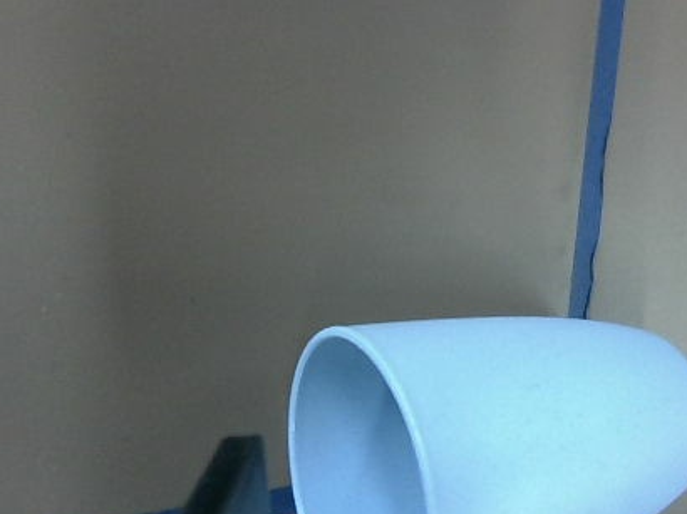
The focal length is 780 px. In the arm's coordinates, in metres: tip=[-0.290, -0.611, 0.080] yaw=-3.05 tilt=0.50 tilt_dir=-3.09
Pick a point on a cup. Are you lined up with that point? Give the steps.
Cup: pixel (475, 454)
Going straight down, the gripper lands at: (468, 430)
Error right in the image ~ 0.001 m
Error up in the image ~ -0.005 m
Image right, in the arm's axes = (cos(yaw), sin(yaw)) = (cos(-3.05), sin(-3.05)) = (-0.996, -0.091)
Image up, in the arm's axes = (-sin(yaw), cos(yaw)) = (0.091, -0.996)
Move = error right * image right + error up * image up = 0.001 * (-0.996, -0.091) + (-0.005) * (0.091, -0.996) = (-0.001, 0.005) m
New position = tip + move = (-0.290, -0.611) + (-0.001, 0.005) = (-0.291, -0.606) m
Length of the move = sqrt((-0.001)**2 + 0.005**2) = 0.005 m
Lined up (within 0.02 m)? 0.005 < 0.02, so yes
